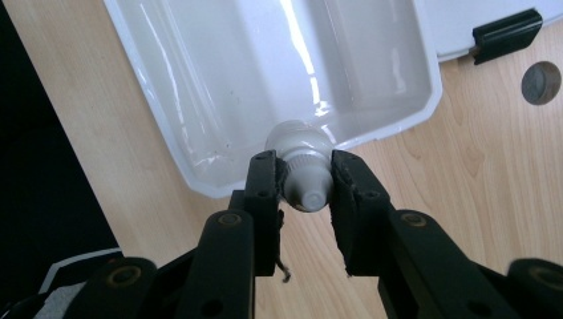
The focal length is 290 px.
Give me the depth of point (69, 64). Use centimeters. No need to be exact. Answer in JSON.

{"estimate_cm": 28}

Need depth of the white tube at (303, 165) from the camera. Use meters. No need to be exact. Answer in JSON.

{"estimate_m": 0.10}

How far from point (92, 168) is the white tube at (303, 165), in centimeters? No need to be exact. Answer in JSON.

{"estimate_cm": 28}

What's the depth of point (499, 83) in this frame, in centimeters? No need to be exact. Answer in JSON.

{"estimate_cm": 33}

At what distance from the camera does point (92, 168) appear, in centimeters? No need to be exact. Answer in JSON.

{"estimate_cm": 30}

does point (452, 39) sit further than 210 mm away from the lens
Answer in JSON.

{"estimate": true}

